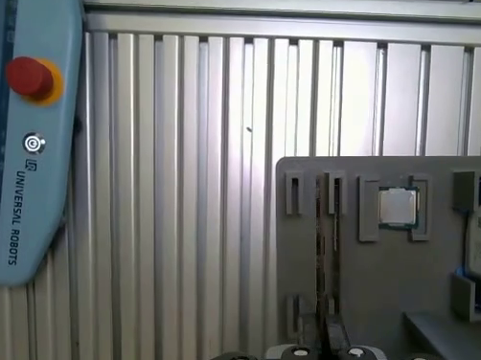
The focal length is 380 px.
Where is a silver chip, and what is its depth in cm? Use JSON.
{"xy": [399, 205], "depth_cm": 33.2}
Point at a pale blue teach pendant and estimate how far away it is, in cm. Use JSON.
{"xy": [28, 131], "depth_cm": 30.4}
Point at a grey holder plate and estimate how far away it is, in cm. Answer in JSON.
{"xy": [368, 284], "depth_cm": 34.6}
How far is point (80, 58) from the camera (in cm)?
32.9
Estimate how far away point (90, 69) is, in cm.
33.0
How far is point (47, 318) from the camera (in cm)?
35.2
